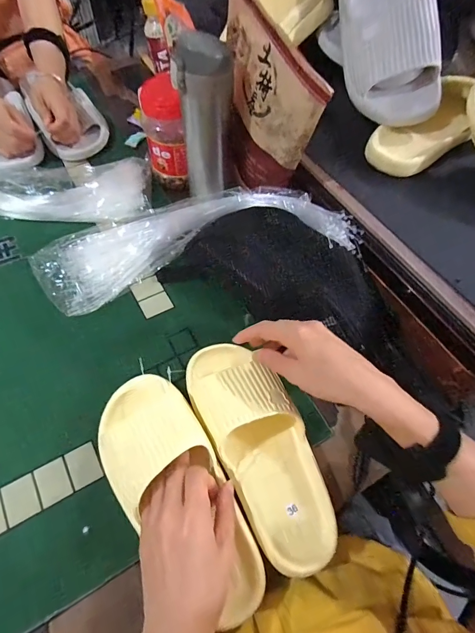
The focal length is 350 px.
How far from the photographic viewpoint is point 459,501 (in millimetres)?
311

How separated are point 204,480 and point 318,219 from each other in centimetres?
32.6

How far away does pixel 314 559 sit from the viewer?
1.059 ft

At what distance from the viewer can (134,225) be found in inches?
19.22

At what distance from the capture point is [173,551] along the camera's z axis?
276 millimetres

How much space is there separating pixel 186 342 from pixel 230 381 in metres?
0.10

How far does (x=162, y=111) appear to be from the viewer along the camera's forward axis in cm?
49.8

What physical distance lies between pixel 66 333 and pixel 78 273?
0.08m

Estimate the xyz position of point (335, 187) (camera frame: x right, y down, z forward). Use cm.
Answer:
(12.6, -16.5, 45.3)

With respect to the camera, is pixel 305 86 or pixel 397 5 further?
pixel 397 5

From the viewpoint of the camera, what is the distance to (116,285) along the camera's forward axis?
1.532 ft

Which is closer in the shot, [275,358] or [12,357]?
[275,358]

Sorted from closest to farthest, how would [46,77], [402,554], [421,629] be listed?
1. [421,629]
2. [402,554]
3. [46,77]

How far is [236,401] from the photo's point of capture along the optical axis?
35.5cm

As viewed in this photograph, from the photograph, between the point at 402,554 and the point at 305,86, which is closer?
the point at 305,86

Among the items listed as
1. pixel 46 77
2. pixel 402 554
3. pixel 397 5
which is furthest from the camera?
pixel 46 77

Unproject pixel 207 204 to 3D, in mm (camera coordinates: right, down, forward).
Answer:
(-43, -162, 510)

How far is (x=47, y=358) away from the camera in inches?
16.69

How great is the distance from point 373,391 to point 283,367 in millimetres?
85

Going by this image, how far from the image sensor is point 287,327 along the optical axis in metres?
0.35

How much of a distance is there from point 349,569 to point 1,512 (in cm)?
34.9

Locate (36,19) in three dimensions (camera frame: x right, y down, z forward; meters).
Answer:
(-0.344, -0.506, 0.604)

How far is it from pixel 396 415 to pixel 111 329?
0.34 meters
